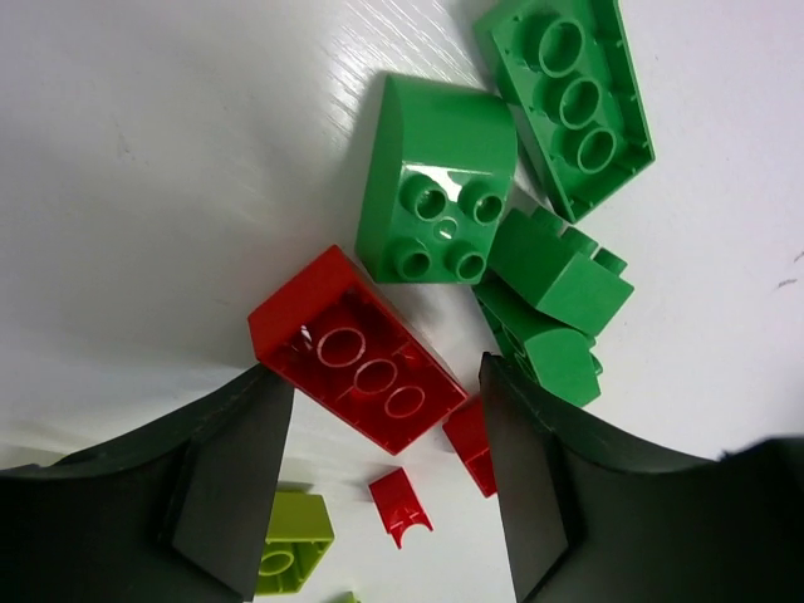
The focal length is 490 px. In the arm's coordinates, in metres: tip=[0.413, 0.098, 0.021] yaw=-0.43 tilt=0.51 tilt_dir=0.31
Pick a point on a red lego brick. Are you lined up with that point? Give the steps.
Red lego brick: pixel (324, 332)
Going straight down, the gripper lands at: (384, 363)
Error right in the image: about -0.019 m
Error up in the image: about 0.023 m
Image right, in the arm's axes = (cos(yaw), sin(yaw)) = (cos(-0.43), sin(-0.43)) = (0.909, -0.417)
Image up, in the arm's axes = (-sin(yaw), cos(yaw)) = (0.417, 0.909)
Move = error right * image right + error up * image up = -0.019 * (0.909, -0.417) + 0.023 * (0.417, 0.909) = (-0.008, 0.029) m
Goal = tip + move = (0.413, 0.098) + (-0.008, 0.029) = (0.405, 0.127) m
Length of the move = sqrt((-0.008)^2 + 0.029^2) = 0.030 m
Lined up (within 0.02 m)? 0.030 >= 0.02, so no
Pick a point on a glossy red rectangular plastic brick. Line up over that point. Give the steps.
Glossy red rectangular plastic brick: pixel (465, 427)
Going straight down, the gripper lands at: (384, 363)
Error right in the image: about 0.032 m
Error up in the image: about -0.041 m
Image right, in the arm's axes = (cos(yaw), sin(yaw)) = (cos(-0.43), sin(-0.43)) = (0.909, -0.417)
Image up, in the arm's axes = (-sin(yaw), cos(yaw)) = (0.417, 0.909)
Move = error right * image right + error up * image up = 0.032 * (0.909, -0.417) + (-0.041) * (0.417, 0.909) = (0.012, -0.051) m
Goal = tip + move = (0.413, 0.098) + (0.012, -0.051) = (0.425, 0.047) m
Length of the move = sqrt(0.012^2 + (-0.051)^2) = 0.052 m
Lined up before the move (within 0.02 m)? 0.052 >= 0.02, so no
